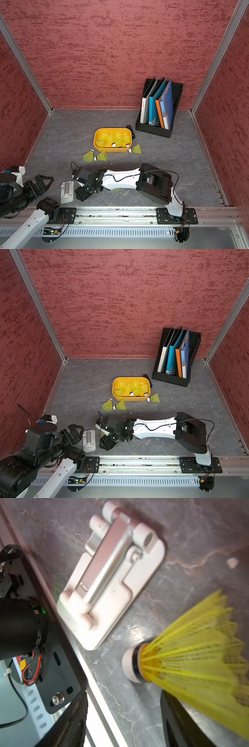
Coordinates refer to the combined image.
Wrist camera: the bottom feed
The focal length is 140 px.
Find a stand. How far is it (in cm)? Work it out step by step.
Location: (110, 580)
Endpoints: (65, 624), (140, 521)
Size in pixels = √((140 - 65)² + (624 - 521)²) = 127 px
Physical size ≈ 10.9 cm
Depth = focal length × physical size / size in pixels = 140 × 10.9 / 127 = 12.0 cm
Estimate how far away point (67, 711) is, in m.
0.075
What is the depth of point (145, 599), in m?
0.120
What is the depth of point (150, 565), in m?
0.109
